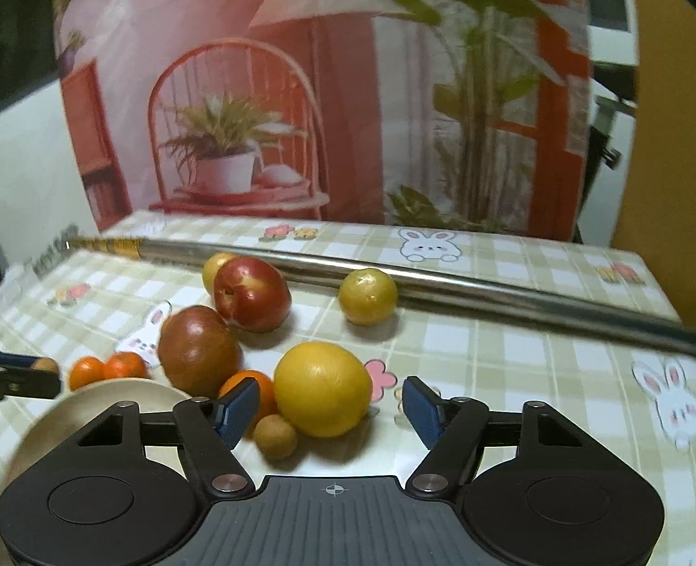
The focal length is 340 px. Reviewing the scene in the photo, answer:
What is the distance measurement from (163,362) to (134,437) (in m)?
0.17

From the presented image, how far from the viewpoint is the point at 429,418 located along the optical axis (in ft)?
0.32

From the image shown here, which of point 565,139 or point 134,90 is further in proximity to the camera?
point 134,90

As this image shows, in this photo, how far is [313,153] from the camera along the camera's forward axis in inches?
25.34

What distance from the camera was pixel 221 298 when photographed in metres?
0.28

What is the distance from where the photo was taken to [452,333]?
0.28 meters

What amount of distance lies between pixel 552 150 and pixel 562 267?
1.008ft

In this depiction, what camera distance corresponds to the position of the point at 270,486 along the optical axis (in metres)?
0.06

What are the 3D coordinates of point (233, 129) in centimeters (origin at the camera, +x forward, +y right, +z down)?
(63.6, -23.4, -32.3)

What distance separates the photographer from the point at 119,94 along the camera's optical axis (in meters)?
0.61

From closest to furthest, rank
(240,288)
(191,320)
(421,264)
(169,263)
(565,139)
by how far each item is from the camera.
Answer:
(191,320) < (240,288) < (421,264) < (169,263) < (565,139)

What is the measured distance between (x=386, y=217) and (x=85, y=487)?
68.6 cm

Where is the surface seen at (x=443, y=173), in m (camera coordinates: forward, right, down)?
(0.612, 0.183, -0.209)

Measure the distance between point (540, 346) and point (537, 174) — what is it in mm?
447

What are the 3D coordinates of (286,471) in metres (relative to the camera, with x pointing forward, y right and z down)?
(0.187, -0.038, 0.116)

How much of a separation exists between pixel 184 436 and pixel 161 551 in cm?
4.0

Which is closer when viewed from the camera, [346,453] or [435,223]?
[346,453]

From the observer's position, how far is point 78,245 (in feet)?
1.69

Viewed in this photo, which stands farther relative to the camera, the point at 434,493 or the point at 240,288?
the point at 240,288

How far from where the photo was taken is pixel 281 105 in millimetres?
592

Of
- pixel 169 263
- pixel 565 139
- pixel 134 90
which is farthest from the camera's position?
pixel 134 90

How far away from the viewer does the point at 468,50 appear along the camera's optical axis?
46.5 cm

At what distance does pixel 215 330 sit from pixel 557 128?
647 millimetres
